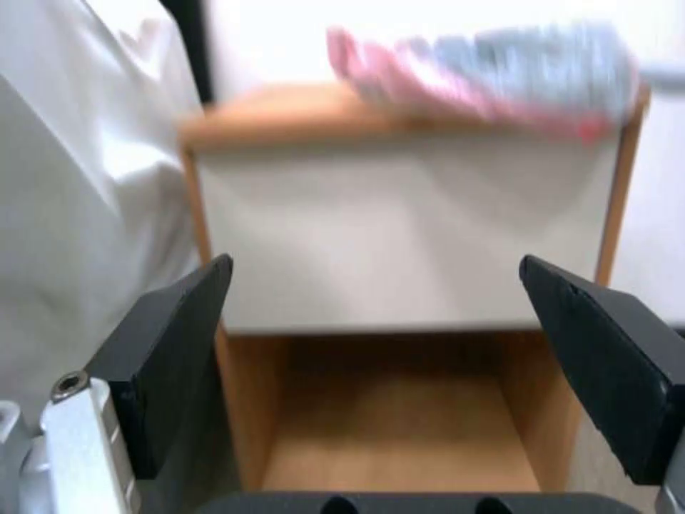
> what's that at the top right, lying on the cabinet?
crumpled pink and blue-grey cloth-like item
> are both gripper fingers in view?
yes, one on each side
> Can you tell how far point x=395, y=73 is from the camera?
23.8 cm
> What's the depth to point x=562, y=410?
38.1 cm
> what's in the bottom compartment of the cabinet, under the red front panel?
The front panel is whitish, not red, and the open compartment under it looks empty.
